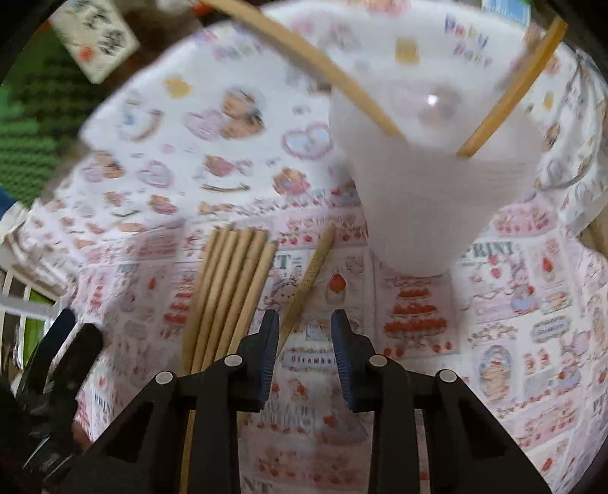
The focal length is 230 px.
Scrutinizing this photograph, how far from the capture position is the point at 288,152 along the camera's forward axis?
154mm

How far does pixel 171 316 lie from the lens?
0.170 m

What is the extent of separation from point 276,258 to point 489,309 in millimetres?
155

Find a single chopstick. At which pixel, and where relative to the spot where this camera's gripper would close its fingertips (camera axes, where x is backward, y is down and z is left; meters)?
(314, 266), offset (-0.030, -0.029, -0.005)

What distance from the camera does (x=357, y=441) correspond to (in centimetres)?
10.1

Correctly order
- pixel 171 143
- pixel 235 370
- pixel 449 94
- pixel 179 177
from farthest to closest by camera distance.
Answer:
pixel 179 177
pixel 171 143
pixel 449 94
pixel 235 370

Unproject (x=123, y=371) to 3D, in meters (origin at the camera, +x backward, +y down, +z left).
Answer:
(-0.156, 0.113, 0.177)

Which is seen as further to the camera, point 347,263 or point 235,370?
point 347,263

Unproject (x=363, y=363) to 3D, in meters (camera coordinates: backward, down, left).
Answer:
(-0.076, 0.038, -0.021)

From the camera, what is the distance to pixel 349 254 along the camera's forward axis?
15.8cm

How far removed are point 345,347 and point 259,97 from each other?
13.9cm

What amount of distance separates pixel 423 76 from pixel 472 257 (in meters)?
0.122

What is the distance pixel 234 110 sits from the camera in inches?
4.72

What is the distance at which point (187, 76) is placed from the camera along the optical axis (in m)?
0.092

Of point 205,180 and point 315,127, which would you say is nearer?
point 315,127

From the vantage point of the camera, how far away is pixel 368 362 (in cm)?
7.4

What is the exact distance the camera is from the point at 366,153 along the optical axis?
7.1cm

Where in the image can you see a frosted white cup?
[437,182]

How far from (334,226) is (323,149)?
0.057 m
